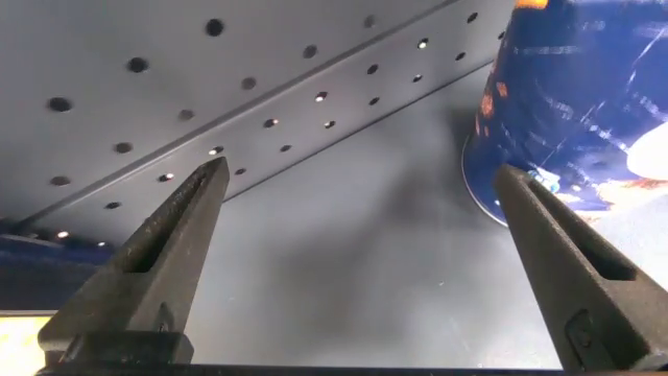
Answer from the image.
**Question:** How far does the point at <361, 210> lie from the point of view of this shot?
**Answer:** 17 cm

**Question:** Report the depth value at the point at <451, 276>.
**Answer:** 15 cm

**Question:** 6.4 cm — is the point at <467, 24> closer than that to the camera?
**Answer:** No

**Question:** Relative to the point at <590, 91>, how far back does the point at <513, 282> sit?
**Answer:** 6 cm

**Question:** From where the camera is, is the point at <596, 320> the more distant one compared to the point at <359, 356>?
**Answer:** No

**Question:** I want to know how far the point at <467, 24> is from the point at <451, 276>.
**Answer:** 11 cm

